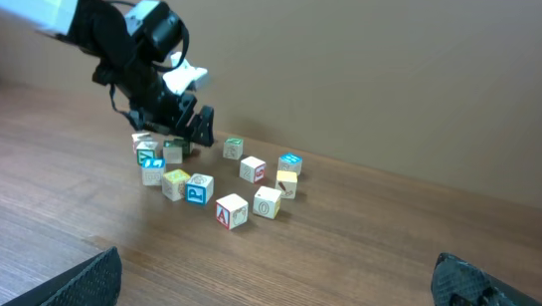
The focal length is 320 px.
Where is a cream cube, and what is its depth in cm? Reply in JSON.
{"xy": [266, 206], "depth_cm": 42.6}
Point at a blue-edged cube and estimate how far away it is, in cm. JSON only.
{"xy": [153, 165], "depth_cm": 46.7}
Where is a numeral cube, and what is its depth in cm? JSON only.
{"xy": [231, 204], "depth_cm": 40.1}
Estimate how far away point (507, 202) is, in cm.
54.8
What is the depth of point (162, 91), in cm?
45.2
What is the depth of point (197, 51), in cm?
65.9
